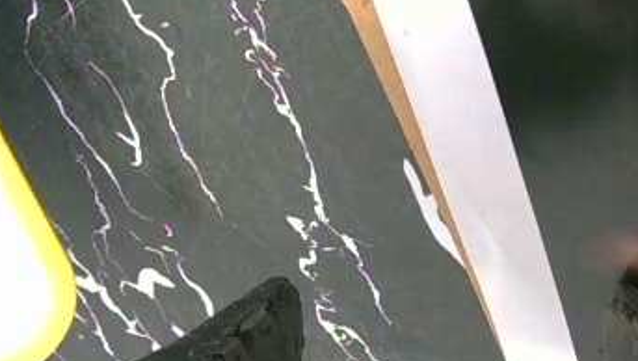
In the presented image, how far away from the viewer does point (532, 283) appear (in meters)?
0.153

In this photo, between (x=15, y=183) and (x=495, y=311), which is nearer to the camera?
(x=495, y=311)

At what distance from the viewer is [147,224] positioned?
0.725 feet

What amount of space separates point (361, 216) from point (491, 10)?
6.0 cm

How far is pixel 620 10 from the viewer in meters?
0.115

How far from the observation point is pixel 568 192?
13.7cm

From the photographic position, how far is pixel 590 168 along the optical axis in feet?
0.432

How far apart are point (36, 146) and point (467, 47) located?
0.140 meters

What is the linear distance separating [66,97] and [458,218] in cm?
10.7

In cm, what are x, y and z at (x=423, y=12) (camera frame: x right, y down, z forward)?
(1.8, -2.8, 13.6)

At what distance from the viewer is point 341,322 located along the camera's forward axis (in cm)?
19.7

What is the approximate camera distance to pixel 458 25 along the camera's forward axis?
5.24 inches

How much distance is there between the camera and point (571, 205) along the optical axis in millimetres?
138

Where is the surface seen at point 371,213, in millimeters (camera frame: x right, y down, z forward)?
(12, 7, 171)

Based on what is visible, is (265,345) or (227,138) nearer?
(265,345)

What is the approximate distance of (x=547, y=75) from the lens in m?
0.128

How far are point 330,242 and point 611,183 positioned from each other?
7.1cm

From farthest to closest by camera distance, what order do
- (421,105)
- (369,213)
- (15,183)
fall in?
(15,183)
(369,213)
(421,105)

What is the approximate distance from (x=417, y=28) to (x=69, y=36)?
3.69 inches

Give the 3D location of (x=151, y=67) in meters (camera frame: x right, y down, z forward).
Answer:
(-0.036, -0.025, 0.186)

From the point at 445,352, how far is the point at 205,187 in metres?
0.069

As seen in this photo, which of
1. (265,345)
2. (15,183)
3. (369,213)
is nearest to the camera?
(265,345)

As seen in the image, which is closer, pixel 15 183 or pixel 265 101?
pixel 265 101
